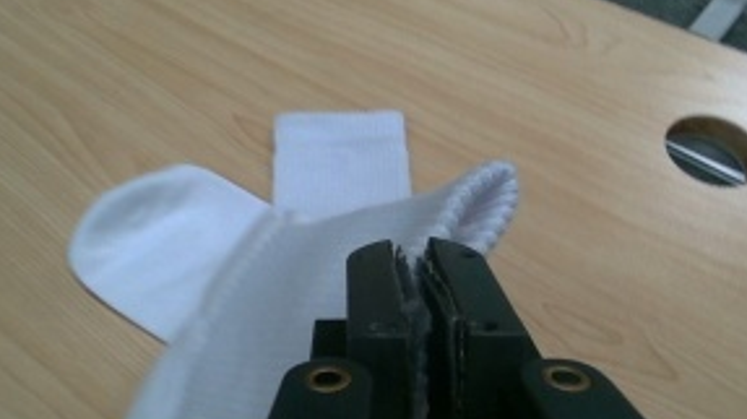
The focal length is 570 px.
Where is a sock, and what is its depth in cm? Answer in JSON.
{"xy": [339, 149], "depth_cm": 29.8}
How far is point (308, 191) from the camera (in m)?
0.29
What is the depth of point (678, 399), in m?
0.23
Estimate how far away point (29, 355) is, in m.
0.25
